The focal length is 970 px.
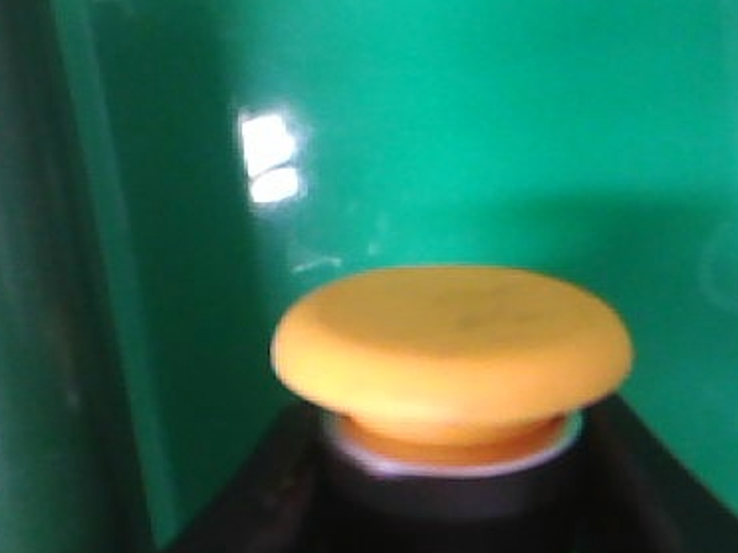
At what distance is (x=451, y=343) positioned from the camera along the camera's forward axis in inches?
3.88

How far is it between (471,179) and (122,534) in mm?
83

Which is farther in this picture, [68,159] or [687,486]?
[68,159]

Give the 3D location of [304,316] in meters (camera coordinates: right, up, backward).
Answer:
(-0.007, -0.004, -0.107)

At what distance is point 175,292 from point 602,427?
0.09 metres

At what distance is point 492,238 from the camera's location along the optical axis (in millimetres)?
172

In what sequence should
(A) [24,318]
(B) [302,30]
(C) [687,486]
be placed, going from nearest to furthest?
(C) [687,486]
(A) [24,318]
(B) [302,30]

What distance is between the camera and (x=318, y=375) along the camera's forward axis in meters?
0.10

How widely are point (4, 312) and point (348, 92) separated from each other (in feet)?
0.25

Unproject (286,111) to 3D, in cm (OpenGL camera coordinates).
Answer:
(-1.4, 2.8, -16.9)

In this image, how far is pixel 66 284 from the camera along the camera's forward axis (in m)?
0.11

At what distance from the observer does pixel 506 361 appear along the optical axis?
0.09 metres

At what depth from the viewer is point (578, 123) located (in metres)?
0.17

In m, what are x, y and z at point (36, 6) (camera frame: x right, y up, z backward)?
(-0.037, 0.030, -0.111)

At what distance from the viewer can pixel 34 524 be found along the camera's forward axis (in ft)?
0.38

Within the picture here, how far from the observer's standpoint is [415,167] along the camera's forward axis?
0.17 metres

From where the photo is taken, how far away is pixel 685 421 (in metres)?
0.18

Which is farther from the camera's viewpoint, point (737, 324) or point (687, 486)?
point (737, 324)

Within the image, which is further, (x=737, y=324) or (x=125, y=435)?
(x=737, y=324)

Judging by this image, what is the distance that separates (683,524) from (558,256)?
92mm

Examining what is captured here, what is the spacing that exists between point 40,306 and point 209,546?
4.0 centimetres

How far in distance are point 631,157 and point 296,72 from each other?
6.1 centimetres

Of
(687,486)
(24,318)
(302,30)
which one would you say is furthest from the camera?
(302,30)
